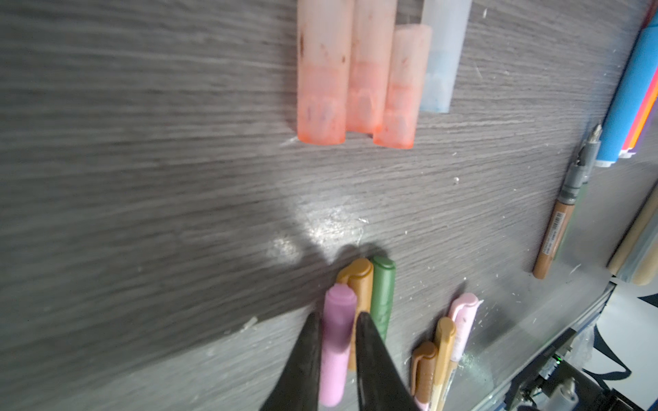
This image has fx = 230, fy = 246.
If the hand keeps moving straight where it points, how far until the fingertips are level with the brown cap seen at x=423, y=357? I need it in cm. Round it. 3 cm.
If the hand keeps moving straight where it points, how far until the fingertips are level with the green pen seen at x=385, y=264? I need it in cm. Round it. 2 cm.
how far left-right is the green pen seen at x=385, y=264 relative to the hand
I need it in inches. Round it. Right 1 in.
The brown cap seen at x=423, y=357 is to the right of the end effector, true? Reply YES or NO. YES.
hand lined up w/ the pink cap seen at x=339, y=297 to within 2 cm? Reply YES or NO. YES.
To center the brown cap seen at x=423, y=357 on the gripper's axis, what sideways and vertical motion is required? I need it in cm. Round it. Right 6 cm, down 8 cm.
